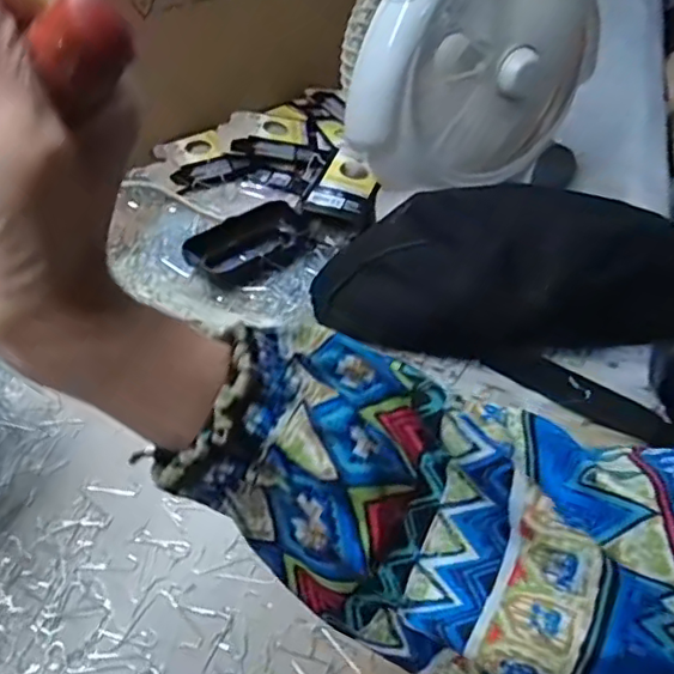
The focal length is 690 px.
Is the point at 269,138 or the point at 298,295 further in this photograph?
the point at 269,138

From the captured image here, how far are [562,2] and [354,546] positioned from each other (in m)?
0.511

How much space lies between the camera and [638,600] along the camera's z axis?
0.236 m

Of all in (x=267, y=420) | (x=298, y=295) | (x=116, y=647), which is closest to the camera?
(x=267, y=420)

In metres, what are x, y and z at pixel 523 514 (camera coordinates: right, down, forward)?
(0.062, 0.060, 0.249)

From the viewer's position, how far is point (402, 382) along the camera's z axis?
0.874ft

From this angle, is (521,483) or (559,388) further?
(559,388)

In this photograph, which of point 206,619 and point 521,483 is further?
point 206,619

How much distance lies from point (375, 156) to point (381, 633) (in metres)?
0.400

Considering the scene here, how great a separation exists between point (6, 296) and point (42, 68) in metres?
0.068

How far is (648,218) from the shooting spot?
0.510 metres

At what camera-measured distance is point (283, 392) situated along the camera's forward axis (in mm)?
250

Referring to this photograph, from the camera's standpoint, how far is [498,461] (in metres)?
0.253

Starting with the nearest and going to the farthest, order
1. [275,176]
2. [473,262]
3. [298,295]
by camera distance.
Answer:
1. [473,262]
2. [298,295]
3. [275,176]

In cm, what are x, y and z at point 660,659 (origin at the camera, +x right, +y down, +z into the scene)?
(9.8, 9.9, 23.4)

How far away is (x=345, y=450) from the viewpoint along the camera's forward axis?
0.826ft

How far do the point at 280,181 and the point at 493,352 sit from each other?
10.97 inches

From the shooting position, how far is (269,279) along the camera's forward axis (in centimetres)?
56.6

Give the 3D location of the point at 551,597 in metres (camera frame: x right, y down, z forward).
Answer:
(0.070, 0.087, 0.247)

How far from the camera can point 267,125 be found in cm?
69.1

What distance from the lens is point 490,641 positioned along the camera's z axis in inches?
9.62

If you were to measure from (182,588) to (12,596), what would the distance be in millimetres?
92

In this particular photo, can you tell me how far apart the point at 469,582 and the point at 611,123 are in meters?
0.690
